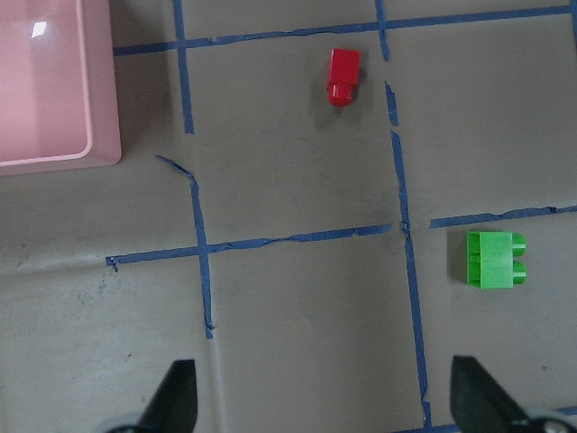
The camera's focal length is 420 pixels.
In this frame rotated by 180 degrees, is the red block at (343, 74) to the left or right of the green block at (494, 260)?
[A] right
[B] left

A

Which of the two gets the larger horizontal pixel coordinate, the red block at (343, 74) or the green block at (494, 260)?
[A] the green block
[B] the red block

A

